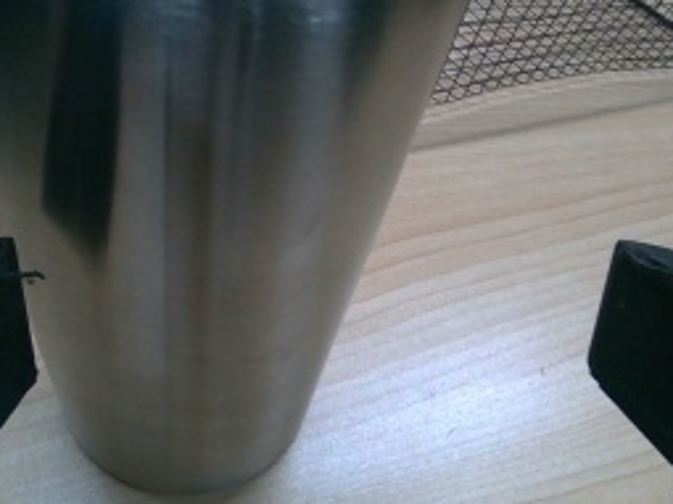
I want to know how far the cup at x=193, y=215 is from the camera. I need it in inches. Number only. 3.6
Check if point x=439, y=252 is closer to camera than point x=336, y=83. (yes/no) No
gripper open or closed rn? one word Open
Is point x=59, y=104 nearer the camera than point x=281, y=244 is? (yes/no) Yes
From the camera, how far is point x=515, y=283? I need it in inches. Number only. 10.3
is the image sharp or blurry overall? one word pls Blurry
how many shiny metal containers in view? Just one
